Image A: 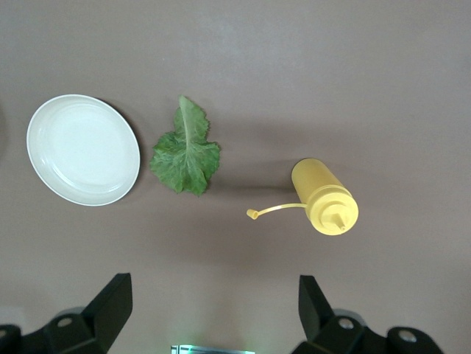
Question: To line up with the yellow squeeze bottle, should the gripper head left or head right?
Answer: right

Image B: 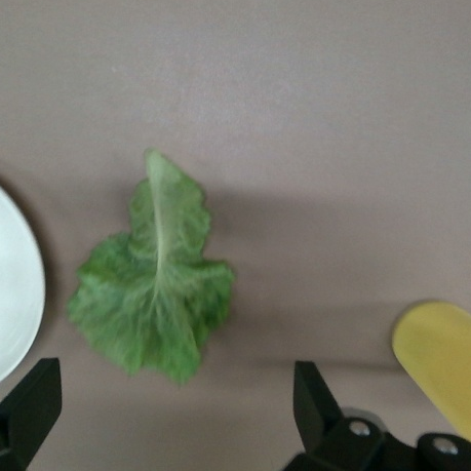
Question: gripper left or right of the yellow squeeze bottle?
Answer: left

